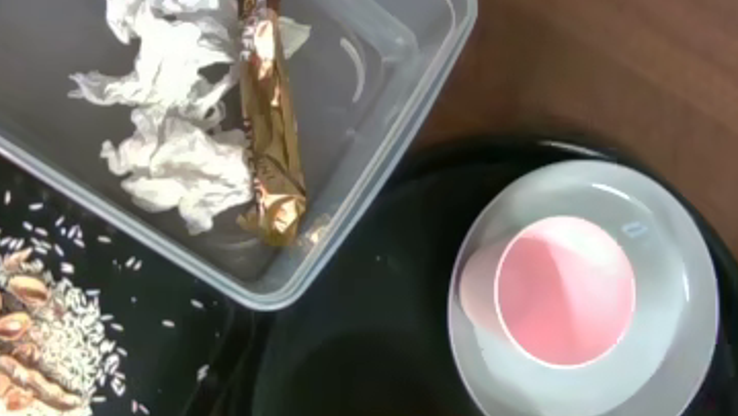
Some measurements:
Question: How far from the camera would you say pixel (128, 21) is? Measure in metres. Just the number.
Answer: 0.347

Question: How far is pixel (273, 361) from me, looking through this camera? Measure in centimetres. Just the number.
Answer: 38.0

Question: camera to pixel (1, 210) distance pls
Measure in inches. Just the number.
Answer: 13.7

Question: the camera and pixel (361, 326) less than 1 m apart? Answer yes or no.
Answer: Yes.

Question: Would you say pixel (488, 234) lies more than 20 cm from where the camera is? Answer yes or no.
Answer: Yes.

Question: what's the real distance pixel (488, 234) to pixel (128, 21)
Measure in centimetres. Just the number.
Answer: 23.5

